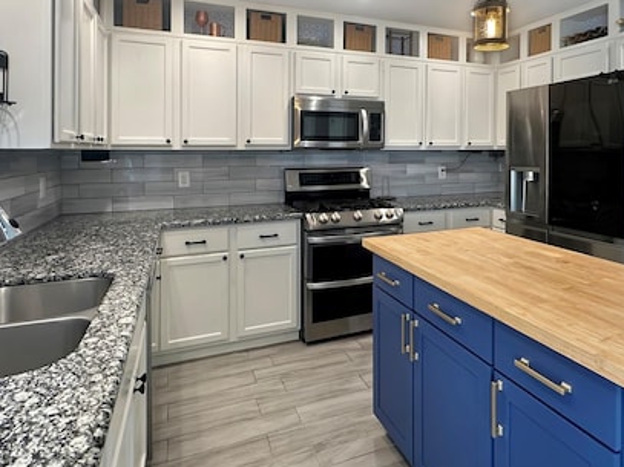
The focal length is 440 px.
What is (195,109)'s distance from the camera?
127 inches

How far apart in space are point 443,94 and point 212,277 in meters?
2.52

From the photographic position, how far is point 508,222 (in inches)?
129

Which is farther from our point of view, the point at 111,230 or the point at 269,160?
the point at 269,160

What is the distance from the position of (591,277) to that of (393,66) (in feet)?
8.91

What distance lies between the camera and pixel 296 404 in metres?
2.59

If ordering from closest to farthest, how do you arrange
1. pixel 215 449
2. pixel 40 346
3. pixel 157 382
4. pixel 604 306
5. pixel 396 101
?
pixel 604 306, pixel 40 346, pixel 215 449, pixel 157 382, pixel 396 101

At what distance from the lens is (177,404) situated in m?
2.69

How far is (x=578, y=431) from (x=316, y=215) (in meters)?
2.33

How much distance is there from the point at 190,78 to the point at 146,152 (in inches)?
26.4

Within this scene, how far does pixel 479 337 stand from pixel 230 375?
2.00m

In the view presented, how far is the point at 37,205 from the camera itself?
2.72 metres

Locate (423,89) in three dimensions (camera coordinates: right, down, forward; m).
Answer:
(1.01, -1.29, 3.70)

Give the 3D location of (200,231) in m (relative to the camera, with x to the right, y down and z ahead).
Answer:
(-0.72, -0.03, 3.05)

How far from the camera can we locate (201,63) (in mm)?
3183

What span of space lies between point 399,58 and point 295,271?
6.57 feet

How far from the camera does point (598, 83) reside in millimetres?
2349

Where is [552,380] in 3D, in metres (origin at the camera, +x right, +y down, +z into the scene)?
(0.60, 0.36, 1.07)

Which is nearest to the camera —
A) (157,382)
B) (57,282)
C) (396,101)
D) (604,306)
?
(604,306)

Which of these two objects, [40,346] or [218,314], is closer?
[40,346]

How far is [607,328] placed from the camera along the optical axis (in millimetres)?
1009

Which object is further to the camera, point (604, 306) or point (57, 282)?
point (57, 282)

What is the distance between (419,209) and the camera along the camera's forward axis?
347 cm
